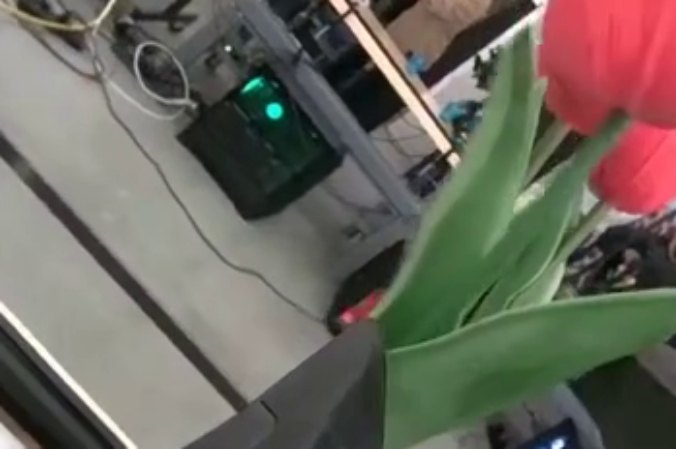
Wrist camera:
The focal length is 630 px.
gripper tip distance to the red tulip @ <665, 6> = 6.1 cm
